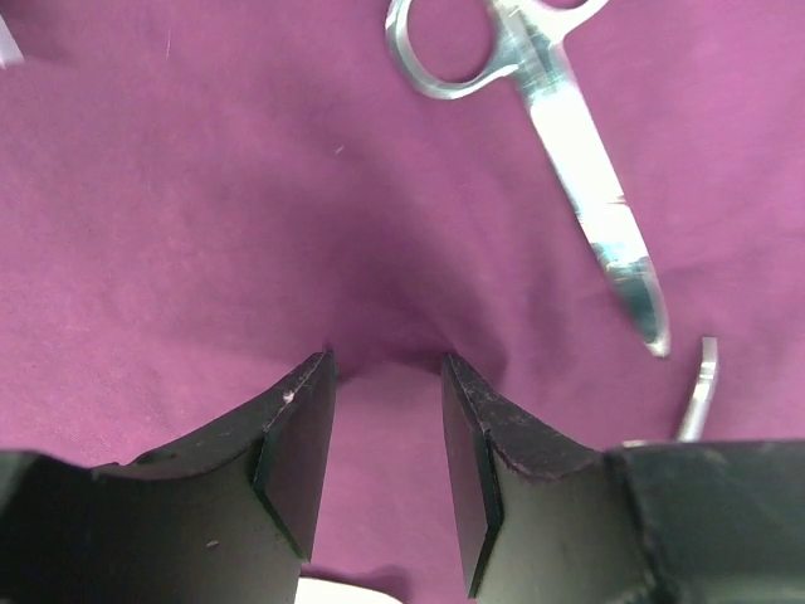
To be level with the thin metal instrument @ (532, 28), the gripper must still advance 3.4 cm.
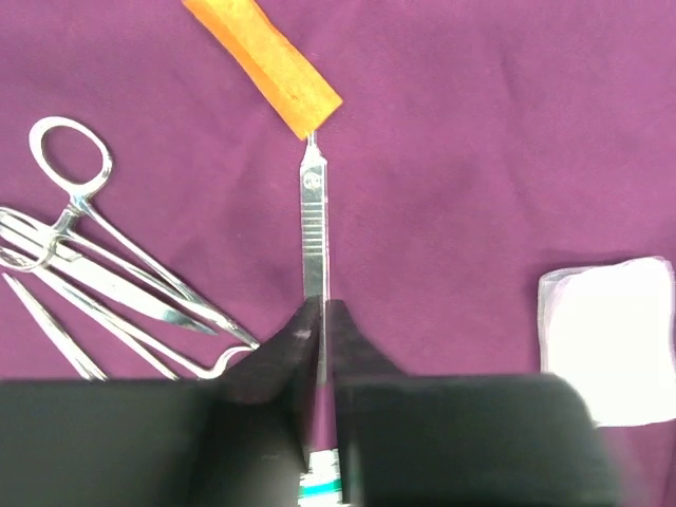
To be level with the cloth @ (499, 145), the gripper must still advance 5.1 cm.
